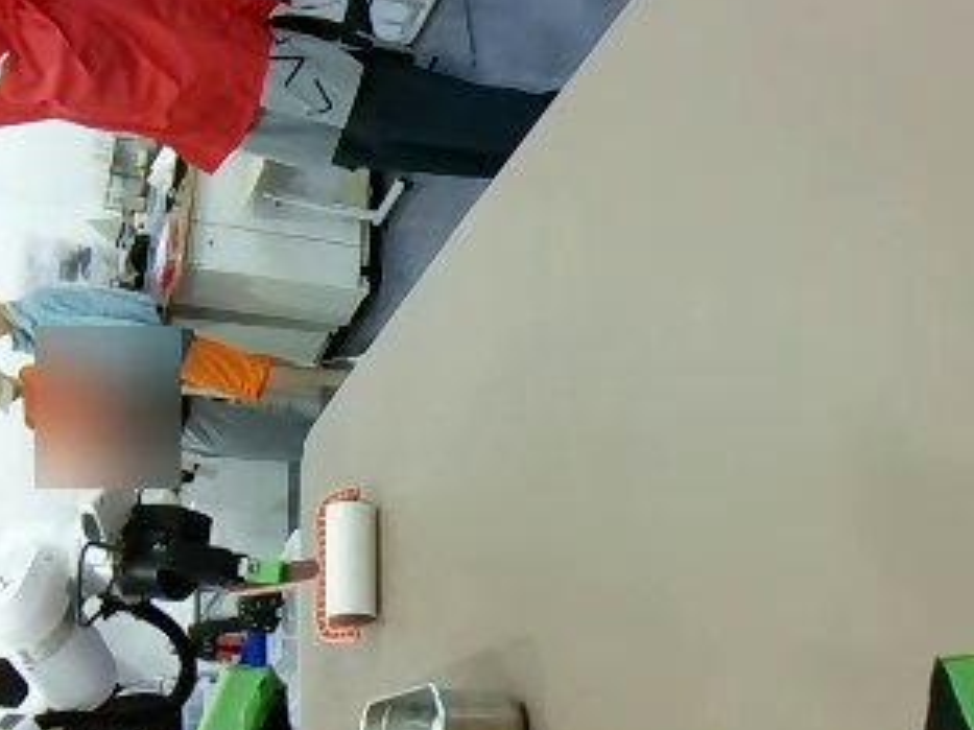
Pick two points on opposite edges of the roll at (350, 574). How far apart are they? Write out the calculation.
Real span ~ 10.6 cm
Edges: (350, 502), (350, 625)
Span in the image = 625 - 502 = 123 px
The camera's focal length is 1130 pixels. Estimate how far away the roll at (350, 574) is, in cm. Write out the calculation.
Depth = focal length * real span / span in the image = 1130 * 10.6 / 123 = 97.4 cm
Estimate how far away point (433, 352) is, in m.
0.868
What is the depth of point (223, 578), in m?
1.022
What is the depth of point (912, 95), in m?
0.391
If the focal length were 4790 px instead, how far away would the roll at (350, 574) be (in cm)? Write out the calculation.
Depth = focal length * real span / span in the image = 4790 * 10.6 / 123 = 412.8 cm
